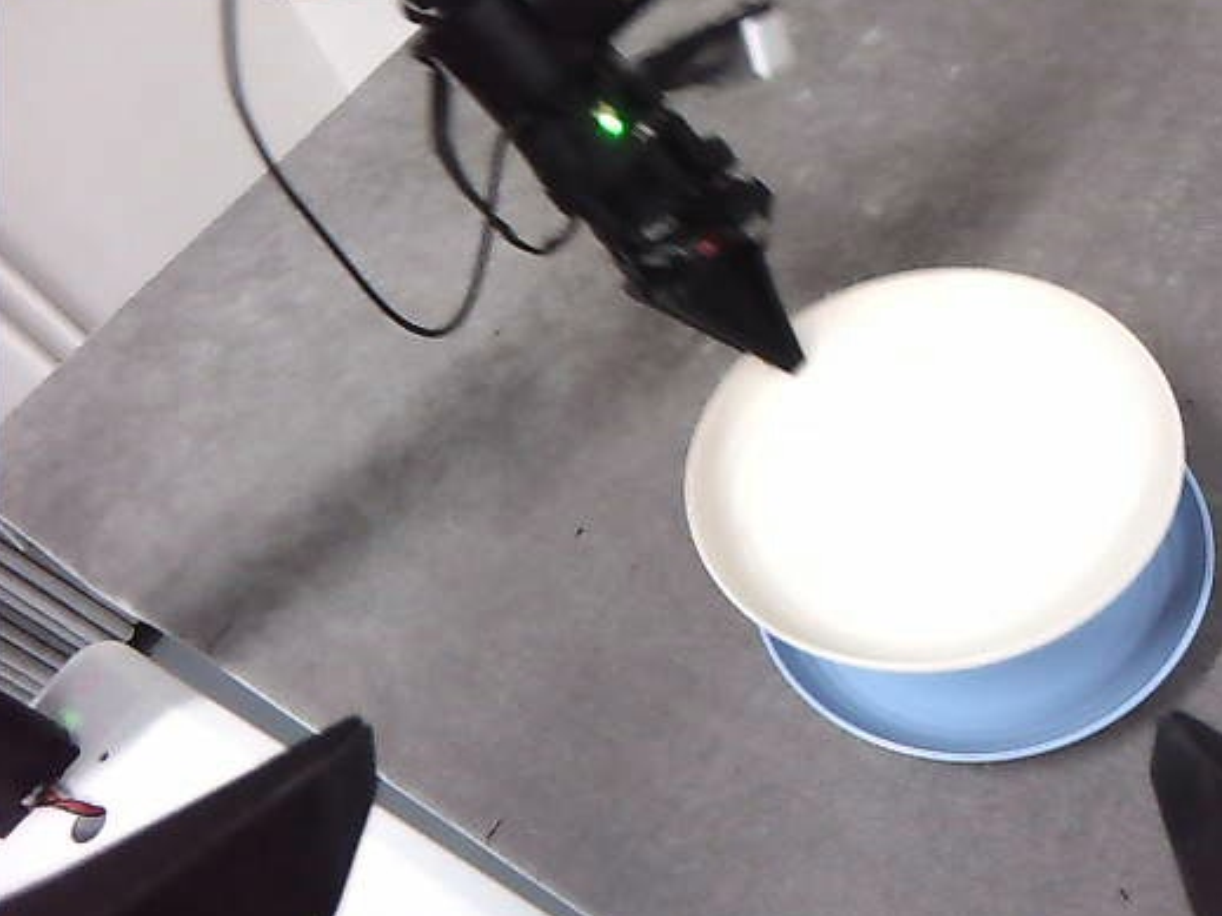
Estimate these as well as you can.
Q: Hit the blue plate at pixel (1074,695) from its right side, as seen in the image: would it move toward the picture's middle?
Options: yes | no
A: yes
Q: To reach the blue plate at pixel (1074,695) from the image centre, should the gripper move towards or away from the image's left edge?
Options: towards | away from
A: away from
